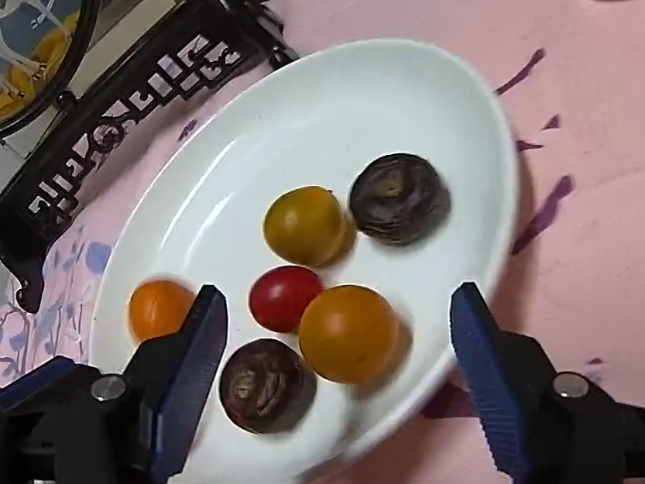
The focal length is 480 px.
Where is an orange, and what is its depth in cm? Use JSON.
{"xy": [350, 330], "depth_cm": 15.3}
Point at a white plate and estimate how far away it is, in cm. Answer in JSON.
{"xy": [311, 124], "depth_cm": 29.4}
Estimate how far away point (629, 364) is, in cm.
12.4
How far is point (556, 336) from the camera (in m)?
0.15
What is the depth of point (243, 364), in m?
0.18
